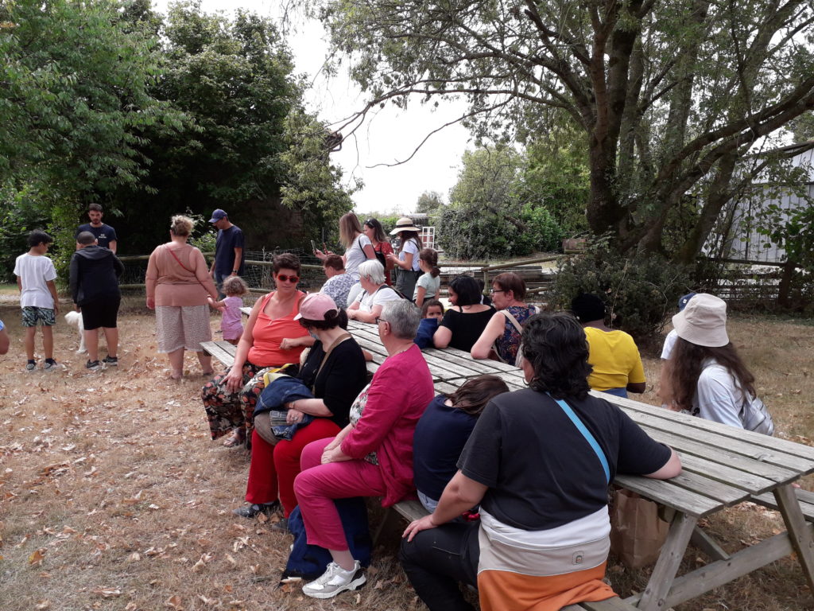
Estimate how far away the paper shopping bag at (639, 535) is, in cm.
290.6
